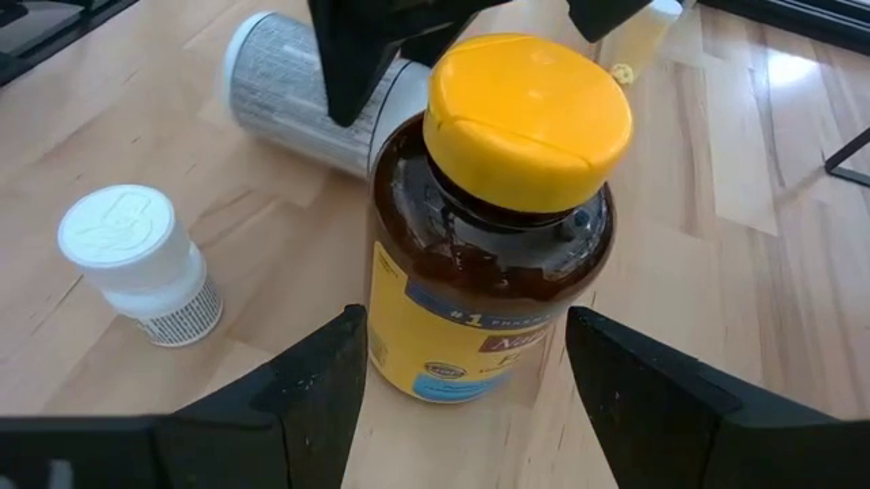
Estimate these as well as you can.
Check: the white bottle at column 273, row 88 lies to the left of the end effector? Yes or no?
yes
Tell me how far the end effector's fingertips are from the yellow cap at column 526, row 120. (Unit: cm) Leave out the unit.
4.9
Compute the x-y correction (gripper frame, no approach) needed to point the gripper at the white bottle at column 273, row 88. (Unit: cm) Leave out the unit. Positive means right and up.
[-8.7, 5.2]
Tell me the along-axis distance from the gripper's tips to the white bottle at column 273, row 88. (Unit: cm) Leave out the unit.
13.0
